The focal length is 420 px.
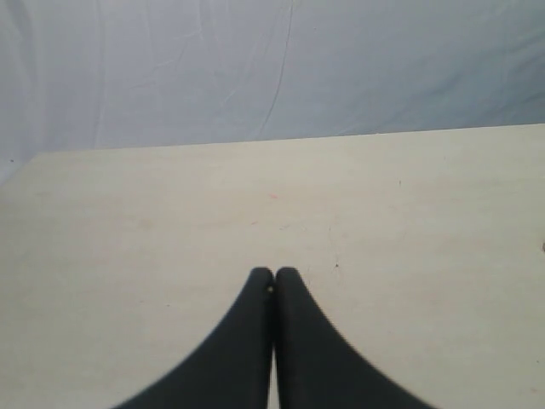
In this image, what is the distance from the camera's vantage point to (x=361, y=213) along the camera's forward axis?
1.609 feet

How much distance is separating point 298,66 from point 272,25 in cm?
7.8

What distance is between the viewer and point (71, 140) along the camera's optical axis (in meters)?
0.726

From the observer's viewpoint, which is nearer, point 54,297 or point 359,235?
point 54,297

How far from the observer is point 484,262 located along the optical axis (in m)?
0.404

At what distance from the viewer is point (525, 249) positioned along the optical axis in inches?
16.36

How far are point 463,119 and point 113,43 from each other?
0.611 m

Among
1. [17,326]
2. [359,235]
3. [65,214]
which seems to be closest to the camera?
[17,326]

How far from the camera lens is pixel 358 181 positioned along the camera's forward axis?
1.828 feet

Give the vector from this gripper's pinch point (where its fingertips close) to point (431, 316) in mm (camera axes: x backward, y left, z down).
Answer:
(-231, -131, 77)

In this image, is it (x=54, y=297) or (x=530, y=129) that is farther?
(x=530, y=129)

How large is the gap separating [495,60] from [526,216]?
360mm

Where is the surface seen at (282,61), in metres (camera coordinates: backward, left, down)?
(-0.700, -0.019, -0.206)

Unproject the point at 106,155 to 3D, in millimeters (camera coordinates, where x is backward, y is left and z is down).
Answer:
(-688, 269, -49)

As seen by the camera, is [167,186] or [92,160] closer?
[167,186]

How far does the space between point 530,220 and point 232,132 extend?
1.559 feet

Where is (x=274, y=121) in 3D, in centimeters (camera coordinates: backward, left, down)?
(-74.6, -0.6, -11.4)

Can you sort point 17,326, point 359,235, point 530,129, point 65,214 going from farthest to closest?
point 530,129 > point 65,214 > point 359,235 > point 17,326

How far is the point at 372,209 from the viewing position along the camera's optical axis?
496 mm

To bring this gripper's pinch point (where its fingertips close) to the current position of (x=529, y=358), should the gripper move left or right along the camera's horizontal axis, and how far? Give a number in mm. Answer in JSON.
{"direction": "right", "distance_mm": 188}

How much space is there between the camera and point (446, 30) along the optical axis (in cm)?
68.7

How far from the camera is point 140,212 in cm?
52.6

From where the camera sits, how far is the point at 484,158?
0.591 meters

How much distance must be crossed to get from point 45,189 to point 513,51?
2.504ft

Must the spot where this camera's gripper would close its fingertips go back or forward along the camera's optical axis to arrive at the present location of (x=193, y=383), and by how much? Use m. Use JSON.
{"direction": "back", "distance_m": 0.056}

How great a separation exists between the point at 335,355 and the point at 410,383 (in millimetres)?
265

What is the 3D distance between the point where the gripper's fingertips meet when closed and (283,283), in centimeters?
1.6
